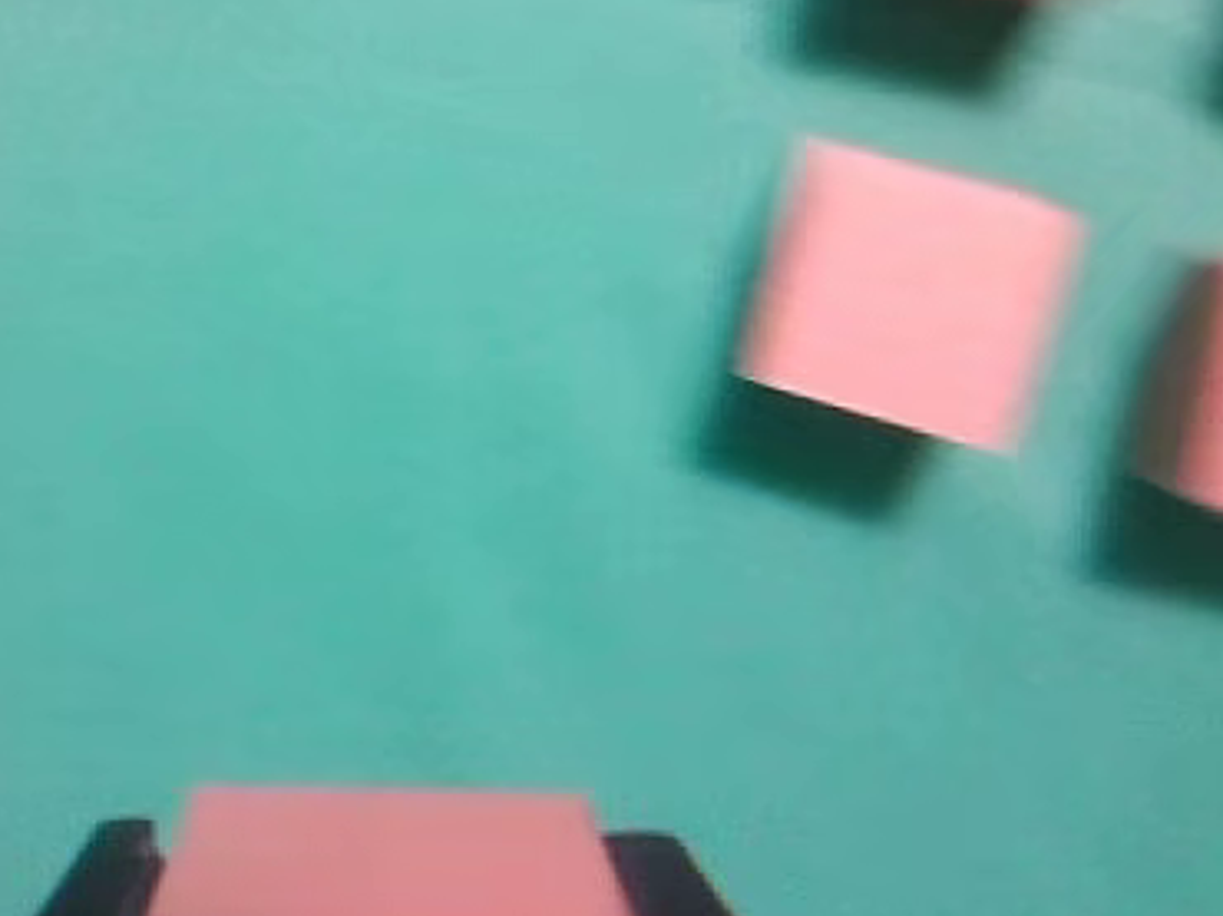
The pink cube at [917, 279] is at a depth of 20.0 cm.
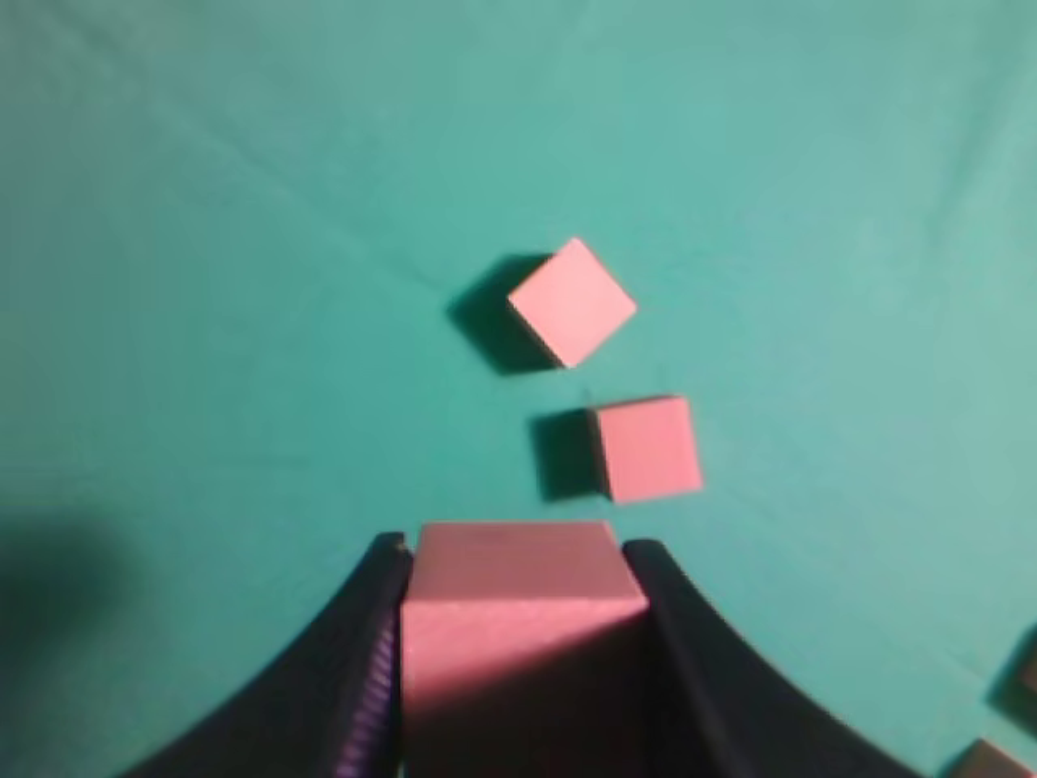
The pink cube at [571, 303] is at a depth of 25.9 cm.
